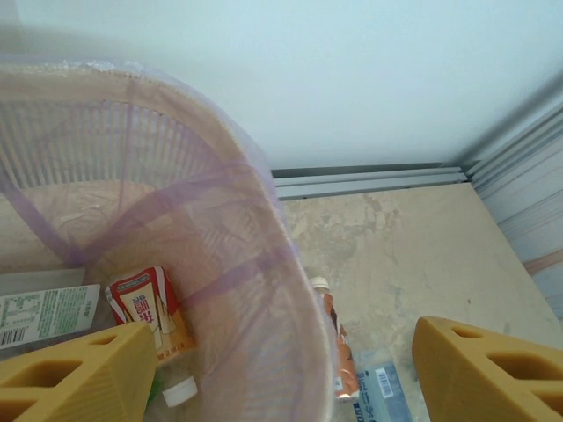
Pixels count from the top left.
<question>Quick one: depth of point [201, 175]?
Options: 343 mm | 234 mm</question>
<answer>234 mm</answer>
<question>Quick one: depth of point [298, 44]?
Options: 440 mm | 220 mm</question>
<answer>440 mm</answer>
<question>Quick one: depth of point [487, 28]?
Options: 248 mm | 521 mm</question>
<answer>521 mm</answer>
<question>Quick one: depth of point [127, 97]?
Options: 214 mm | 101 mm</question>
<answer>214 mm</answer>
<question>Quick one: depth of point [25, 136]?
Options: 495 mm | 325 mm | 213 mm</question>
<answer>213 mm</answer>
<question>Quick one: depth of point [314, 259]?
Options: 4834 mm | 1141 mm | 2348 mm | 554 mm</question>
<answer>554 mm</answer>
